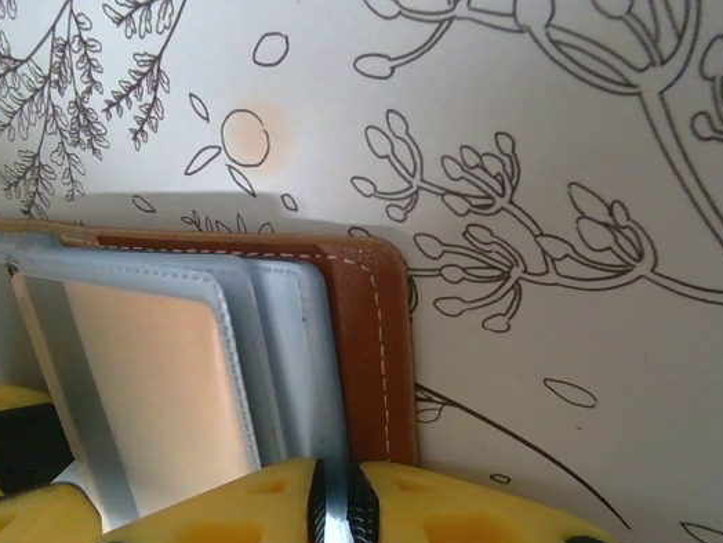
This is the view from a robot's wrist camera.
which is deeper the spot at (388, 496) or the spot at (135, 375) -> The more distant is the spot at (135, 375).
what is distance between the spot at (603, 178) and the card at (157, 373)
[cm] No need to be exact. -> My estimate is 8 centimeters.
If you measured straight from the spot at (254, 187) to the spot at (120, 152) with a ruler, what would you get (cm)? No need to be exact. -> They're about 3 centimeters apart.
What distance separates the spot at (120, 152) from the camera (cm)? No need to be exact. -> 9 centimeters from the camera.
